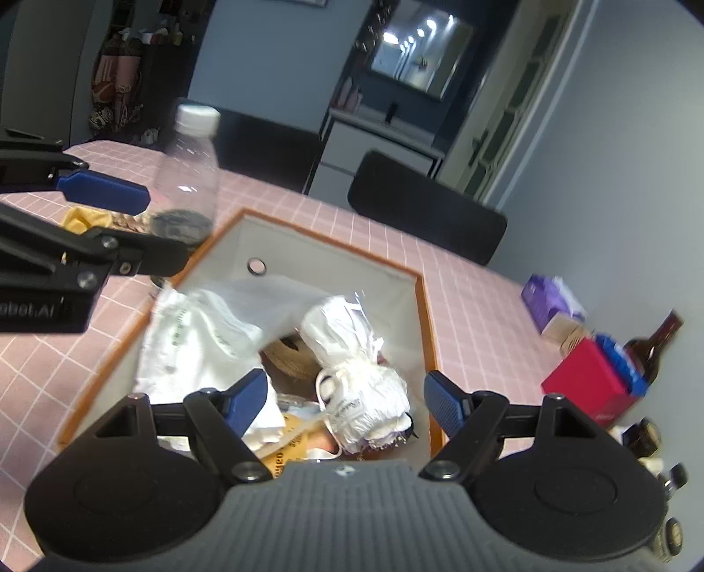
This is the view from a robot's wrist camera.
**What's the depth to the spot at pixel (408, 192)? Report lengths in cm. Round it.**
Depth: 78 centimetres.

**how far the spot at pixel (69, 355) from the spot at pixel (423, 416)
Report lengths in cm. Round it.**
It's about 34 centimetres.

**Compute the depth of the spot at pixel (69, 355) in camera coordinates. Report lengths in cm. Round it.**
Roughly 24 centimetres from the viewpoint.

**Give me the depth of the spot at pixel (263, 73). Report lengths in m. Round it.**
It's about 1.59 metres away.

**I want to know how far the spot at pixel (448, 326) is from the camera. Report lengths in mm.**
Close to 519 millimetres.

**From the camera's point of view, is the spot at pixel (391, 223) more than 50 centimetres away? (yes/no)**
yes

